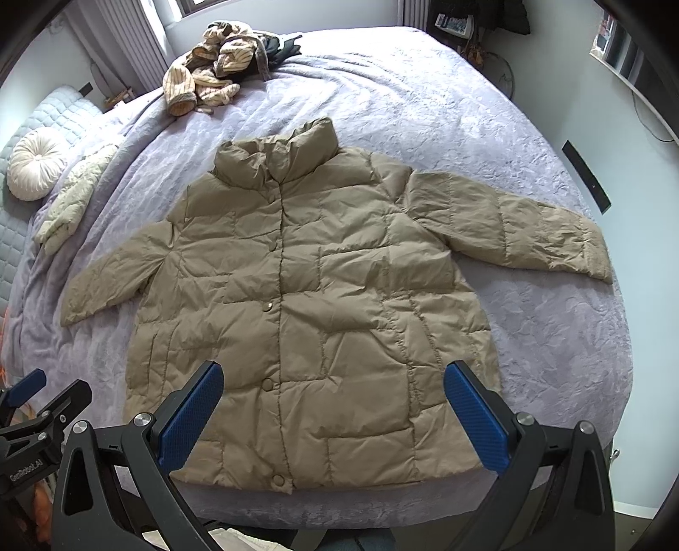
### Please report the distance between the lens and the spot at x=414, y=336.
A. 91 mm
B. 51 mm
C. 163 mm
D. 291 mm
D

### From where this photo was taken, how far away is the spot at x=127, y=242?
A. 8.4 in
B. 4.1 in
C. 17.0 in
C

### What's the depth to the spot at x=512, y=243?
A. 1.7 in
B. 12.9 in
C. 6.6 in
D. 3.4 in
B

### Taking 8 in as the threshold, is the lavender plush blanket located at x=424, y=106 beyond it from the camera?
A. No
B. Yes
B

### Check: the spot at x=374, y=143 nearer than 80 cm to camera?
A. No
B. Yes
B

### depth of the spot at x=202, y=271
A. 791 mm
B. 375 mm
B

